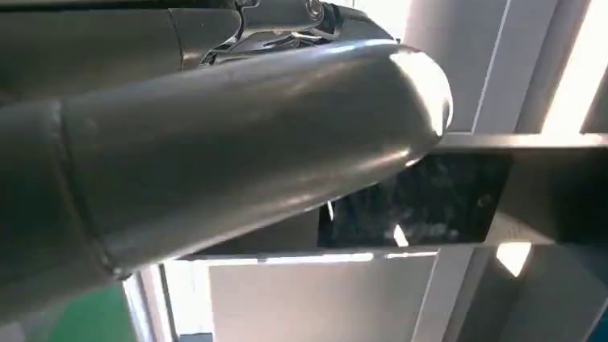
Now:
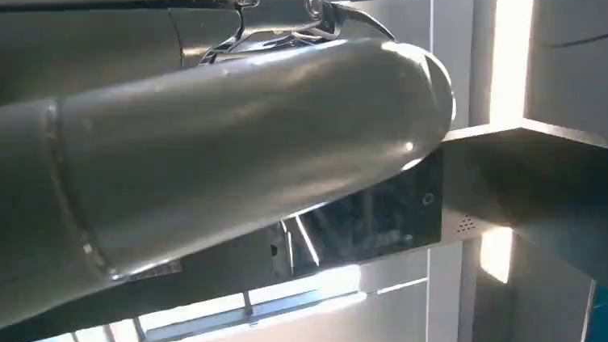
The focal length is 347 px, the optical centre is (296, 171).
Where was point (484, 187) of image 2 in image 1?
[545, 200]
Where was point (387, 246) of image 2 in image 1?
[431, 237]
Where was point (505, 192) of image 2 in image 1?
[566, 208]
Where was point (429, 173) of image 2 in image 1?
[493, 176]
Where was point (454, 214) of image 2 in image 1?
[506, 220]
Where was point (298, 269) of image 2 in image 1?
[340, 242]
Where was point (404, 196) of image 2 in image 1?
[461, 194]
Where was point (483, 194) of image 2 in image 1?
[541, 206]
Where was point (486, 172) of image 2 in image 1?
[552, 185]
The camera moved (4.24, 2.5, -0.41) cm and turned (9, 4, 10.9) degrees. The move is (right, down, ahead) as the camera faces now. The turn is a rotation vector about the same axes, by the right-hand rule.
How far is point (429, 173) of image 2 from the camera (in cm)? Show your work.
Same point in image 1: (493, 176)
Lens distortion: small
With the camera's turn undone = (493, 176) rotated by (-9, -4, -10.9) degrees = (466, 195)
Shift in x = 466 - 429 = 37 px
Pixels from centre = 466 - 296 = 170 px
Depth = (focal length * move right - pixels from centre * move ahead) / shift = (347 * 4.24 - 170 * (-0.41)) / 37 = (1471.28 - (-69.7)) / 37 = 1540.98 / 37 = 41.6 cm
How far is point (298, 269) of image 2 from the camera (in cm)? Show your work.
Same point in image 1: (340, 242)
Lens distortion: small
With the camera's turn undone = (340, 242) rotated by (-9, -4, -10.9) degrees = (335, 292)
Shift in x = 335 - 298 = 37 px
Pixels from centre = 335 - 296 = 39 px
Depth = (focal length * move right - pixels from centre * move ahead) / shift = (347 * 4.24 - 39 * (-0.41)) / 37 = (1471.28 - (-15.99)) / 37 = 1487.27 / 37 = 40.2 cm
